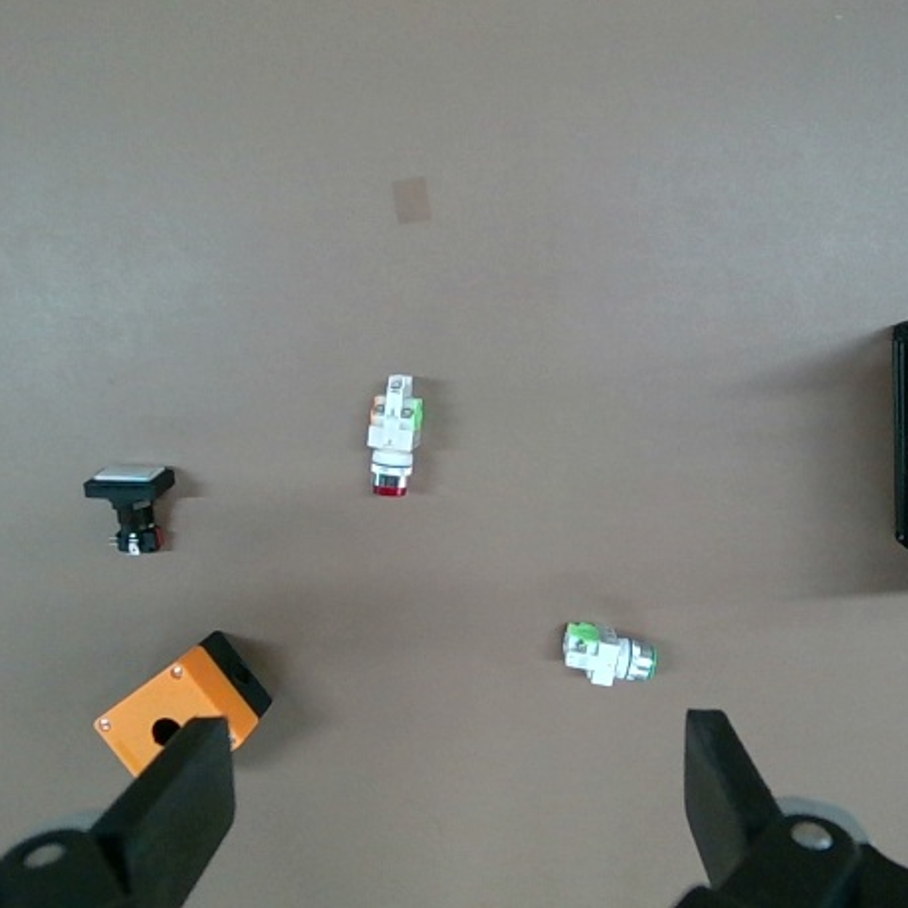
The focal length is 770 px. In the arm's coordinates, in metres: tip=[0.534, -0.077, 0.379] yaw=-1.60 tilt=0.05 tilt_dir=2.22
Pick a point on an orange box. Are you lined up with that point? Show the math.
Orange box: pixel (183, 700)
Where the gripper would land: (521, 461)
Gap right in the picture ≈ -0.228 m
Gap up in the picture ≈ -0.150 m
Picture right, in the arm's axes = (cos(yaw), sin(yaw)) = (cos(-1.60), sin(-1.60)) = (-0.029, -1.000)
Picture up, in the arm's axes = (-sin(yaw), cos(yaw)) = (1.000, -0.029)
Move = gap right × picture right + gap up × picture up = -0.228 × (-0.029, -1.000) + (-0.150) × (1.000, -0.029) = (-0.143, 0.232) m
New position = tip + move = (0.534, -0.077) + (-0.143, 0.232) = (0.391, 0.155) m
Distance to move = √((-0.143)² + 0.232²) = 0.273 m
Lined up (within 0.02 m)? 0.273 ≥ 0.02, so no
